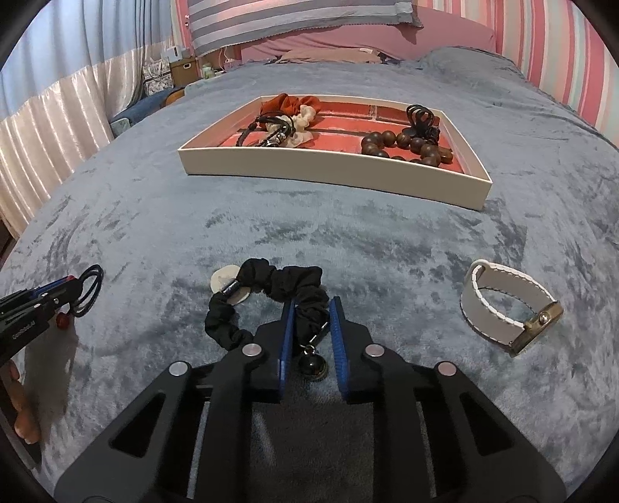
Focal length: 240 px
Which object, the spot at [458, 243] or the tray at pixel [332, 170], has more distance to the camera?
tray at pixel [332, 170]
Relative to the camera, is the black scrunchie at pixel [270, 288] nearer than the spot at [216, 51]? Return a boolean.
True
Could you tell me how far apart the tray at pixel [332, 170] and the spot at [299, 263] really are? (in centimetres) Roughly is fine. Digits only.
10
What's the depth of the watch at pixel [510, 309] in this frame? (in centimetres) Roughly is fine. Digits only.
12
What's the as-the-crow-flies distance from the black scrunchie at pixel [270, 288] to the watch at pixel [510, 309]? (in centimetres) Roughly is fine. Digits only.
17
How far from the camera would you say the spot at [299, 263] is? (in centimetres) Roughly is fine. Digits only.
15
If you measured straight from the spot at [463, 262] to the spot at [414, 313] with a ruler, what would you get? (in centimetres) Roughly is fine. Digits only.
6
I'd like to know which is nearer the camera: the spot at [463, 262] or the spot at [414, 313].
spot at [414, 313]
